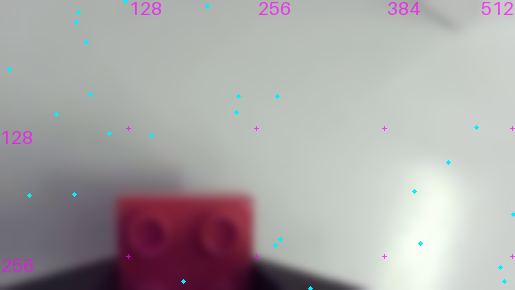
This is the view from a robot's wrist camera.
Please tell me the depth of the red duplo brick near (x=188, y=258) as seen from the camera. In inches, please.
3.7 inches.
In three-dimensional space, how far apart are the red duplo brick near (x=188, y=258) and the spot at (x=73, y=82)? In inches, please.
3.0 inches.
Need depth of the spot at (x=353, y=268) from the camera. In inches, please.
5.7 inches.
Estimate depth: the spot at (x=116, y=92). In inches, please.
5.3 inches.
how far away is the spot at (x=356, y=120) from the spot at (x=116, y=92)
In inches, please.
3.2 inches.
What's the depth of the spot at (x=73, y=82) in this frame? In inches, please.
5.3 inches.
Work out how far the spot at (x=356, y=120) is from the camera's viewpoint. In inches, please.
5.8 inches.
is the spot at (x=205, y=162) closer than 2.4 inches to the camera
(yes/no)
No.
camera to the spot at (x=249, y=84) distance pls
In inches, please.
5.6 inches.
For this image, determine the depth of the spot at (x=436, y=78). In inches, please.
6.1 inches.
